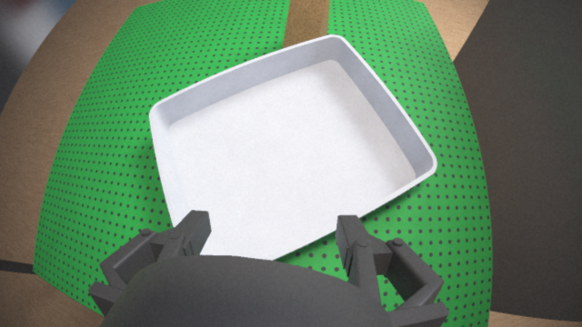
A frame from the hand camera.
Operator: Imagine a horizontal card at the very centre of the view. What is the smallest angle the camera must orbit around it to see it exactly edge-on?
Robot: 69 degrees
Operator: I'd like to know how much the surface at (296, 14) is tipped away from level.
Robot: 70 degrees
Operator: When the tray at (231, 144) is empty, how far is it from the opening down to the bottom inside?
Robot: 5.1 centimetres
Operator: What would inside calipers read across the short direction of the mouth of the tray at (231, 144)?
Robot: 23.5 centimetres
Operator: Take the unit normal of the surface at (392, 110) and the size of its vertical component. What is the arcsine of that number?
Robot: 0 degrees
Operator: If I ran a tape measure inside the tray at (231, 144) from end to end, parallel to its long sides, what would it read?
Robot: 29.1 centimetres
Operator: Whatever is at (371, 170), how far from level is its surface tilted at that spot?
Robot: 0 degrees
